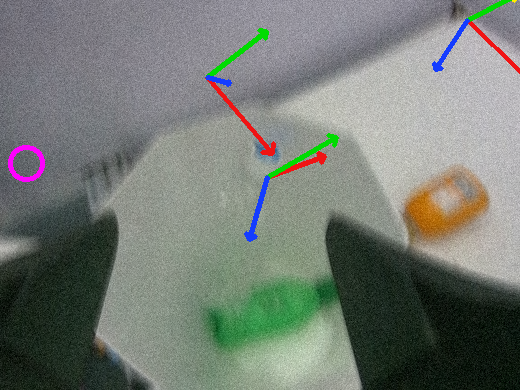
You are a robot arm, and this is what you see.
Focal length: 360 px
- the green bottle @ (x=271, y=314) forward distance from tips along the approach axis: 0.064 metres.
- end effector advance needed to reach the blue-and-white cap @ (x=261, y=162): 0.153 metres.
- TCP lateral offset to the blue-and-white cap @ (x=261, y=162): Right: 0.035 metres.
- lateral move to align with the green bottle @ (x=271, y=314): Right: 0.053 metres.
